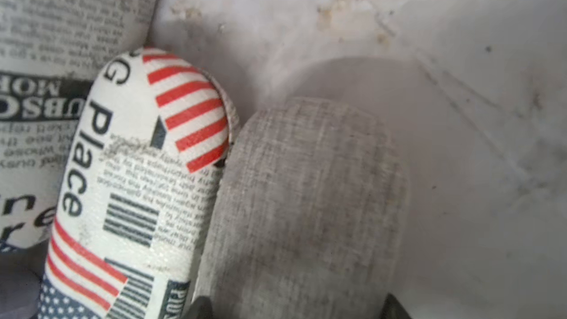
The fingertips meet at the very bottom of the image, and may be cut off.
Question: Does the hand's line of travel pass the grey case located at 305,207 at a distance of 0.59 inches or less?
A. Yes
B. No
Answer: B

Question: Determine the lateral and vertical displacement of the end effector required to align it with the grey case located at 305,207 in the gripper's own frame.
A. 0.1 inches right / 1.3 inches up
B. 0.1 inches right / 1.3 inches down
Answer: A

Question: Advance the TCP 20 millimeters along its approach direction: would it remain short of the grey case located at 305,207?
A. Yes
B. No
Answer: B

